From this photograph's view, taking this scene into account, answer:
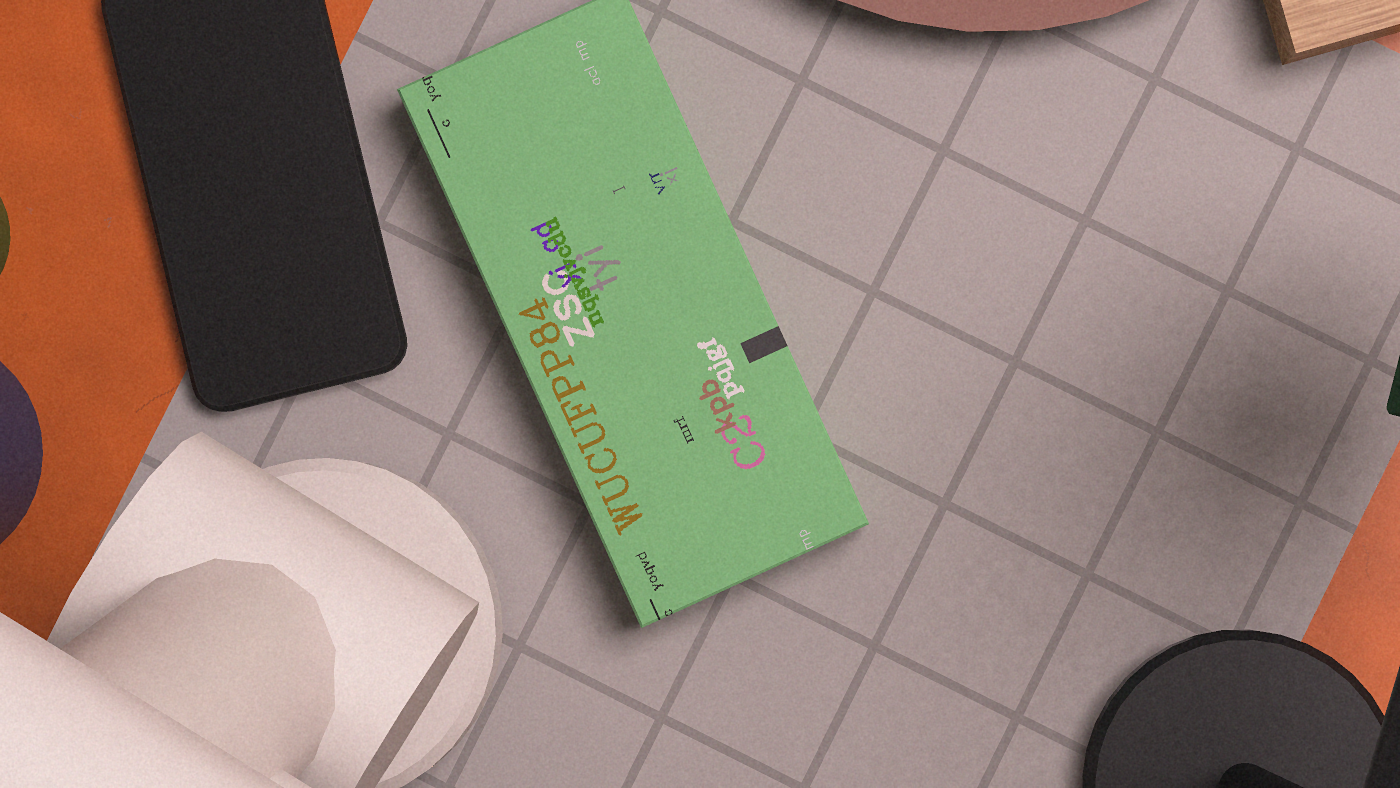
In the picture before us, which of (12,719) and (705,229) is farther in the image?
(705,229)

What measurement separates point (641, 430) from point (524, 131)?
0.102 meters

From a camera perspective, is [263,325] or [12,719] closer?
[12,719]

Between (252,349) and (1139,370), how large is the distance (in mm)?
287

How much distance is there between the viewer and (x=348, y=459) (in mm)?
999

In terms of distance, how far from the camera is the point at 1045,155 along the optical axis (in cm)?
100.0

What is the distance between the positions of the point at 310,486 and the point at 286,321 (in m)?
0.061

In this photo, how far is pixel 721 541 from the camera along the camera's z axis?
973 mm

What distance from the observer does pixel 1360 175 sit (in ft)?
3.274

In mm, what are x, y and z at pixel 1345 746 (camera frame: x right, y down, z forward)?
(205, 112, 976)

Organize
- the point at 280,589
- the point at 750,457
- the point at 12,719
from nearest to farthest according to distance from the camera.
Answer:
the point at 12,719
the point at 280,589
the point at 750,457

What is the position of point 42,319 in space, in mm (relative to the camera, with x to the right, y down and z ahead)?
(-215, -24, 1003)

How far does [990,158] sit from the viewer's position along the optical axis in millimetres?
1000

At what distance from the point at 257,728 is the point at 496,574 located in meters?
0.265

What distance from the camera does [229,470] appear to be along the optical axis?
2.720ft

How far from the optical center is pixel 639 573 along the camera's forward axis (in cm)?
97.3

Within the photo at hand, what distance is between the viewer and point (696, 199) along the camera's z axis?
3.207 ft

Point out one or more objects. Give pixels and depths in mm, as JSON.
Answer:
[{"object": "box", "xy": [632, 307], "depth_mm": 976}]
